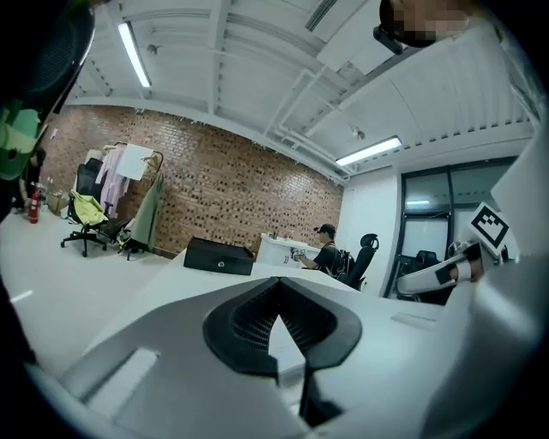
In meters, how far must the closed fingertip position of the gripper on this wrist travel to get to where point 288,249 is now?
2.014

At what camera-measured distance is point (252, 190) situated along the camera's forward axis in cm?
222.7

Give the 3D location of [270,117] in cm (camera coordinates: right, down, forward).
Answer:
(-10.5, -181.6, 203.3)

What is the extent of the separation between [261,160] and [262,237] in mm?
1419

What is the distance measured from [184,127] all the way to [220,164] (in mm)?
1007

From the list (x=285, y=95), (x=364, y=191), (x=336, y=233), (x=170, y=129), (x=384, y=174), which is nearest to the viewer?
(x=285, y=95)

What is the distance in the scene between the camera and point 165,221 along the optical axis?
169.6 centimetres

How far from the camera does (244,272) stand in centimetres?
44.7

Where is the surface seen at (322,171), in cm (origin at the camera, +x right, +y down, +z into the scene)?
(104.8, -99.3, 274.0)

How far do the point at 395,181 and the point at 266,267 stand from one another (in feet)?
9.175

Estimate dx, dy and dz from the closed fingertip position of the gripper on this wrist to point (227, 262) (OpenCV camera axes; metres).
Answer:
(-0.176, 0.109, 0.306)

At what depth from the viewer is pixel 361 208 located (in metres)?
2.515

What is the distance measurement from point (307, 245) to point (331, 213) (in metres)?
0.974

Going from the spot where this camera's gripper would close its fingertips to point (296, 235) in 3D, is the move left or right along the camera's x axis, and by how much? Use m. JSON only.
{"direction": "right", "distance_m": 0.394}

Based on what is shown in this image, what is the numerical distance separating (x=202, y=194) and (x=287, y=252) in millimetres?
1687

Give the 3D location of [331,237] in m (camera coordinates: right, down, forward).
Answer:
(0.643, 0.248, 1.432)

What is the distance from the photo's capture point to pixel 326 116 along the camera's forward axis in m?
1.548

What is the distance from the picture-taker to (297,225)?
2572 mm

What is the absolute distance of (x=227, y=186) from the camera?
206.7 cm

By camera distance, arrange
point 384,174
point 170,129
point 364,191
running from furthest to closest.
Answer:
point 364,191 → point 384,174 → point 170,129

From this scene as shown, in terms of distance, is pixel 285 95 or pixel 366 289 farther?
pixel 366 289

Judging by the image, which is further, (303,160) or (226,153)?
(303,160)

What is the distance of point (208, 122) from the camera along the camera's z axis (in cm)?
187.9

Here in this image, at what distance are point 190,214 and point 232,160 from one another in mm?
1158

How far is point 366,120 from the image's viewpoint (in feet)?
4.845

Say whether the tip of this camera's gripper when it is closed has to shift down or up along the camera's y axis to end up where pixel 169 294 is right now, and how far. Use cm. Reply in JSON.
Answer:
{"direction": "down", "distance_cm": 11.4}

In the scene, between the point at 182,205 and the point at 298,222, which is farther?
the point at 298,222
